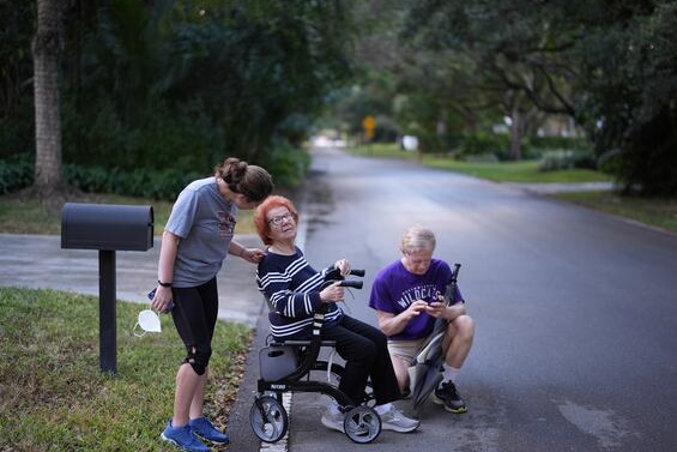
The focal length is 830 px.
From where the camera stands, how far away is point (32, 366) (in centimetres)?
568

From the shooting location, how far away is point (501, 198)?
24.5 metres

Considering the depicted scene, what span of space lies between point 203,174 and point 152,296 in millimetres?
14737

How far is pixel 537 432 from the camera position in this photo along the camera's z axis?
204 inches

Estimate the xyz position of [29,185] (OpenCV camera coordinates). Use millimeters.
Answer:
(-6111, -805, 16441)

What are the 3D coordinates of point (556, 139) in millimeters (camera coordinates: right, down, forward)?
(16982, -6717, 64696)

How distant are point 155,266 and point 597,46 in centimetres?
1126

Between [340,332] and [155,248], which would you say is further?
[155,248]

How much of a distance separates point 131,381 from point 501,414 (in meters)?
2.53

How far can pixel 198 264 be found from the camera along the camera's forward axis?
464 cm

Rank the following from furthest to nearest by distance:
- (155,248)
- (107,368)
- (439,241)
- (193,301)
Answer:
(439,241), (155,248), (107,368), (193,301)

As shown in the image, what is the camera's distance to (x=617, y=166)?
25.3m

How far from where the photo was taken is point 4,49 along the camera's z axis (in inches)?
716

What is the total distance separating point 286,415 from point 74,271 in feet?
17.7

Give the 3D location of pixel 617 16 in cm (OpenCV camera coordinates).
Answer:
(627, -471, 1867)

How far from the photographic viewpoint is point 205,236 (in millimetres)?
4642

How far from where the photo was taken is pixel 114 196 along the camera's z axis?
1739 centimetres

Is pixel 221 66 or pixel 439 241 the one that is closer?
pixel 439 241

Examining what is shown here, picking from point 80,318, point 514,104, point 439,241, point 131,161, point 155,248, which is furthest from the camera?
point 514,104

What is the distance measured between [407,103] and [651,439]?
63.2m

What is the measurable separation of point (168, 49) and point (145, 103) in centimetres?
132

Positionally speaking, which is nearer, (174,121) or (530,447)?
(530,447)

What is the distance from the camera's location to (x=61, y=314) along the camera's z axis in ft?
23.8
